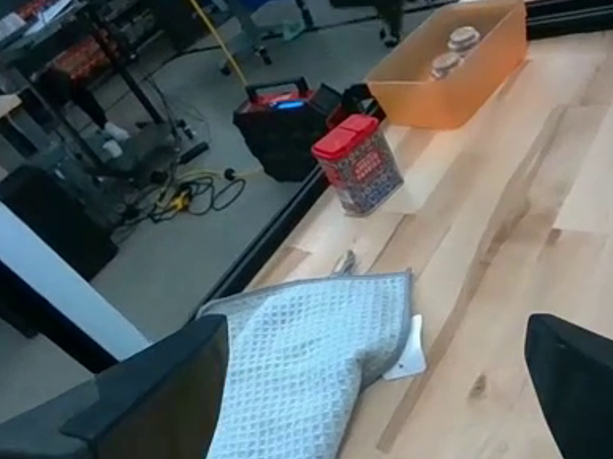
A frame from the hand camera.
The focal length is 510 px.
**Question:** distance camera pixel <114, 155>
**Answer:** 3.769 m

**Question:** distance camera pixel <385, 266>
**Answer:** 0.474 m

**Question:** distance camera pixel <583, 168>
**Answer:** 0.449 m

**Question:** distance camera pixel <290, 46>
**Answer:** 4.237 m

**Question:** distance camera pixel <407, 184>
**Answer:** 0.554 m

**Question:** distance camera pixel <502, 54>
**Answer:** 0.601 m

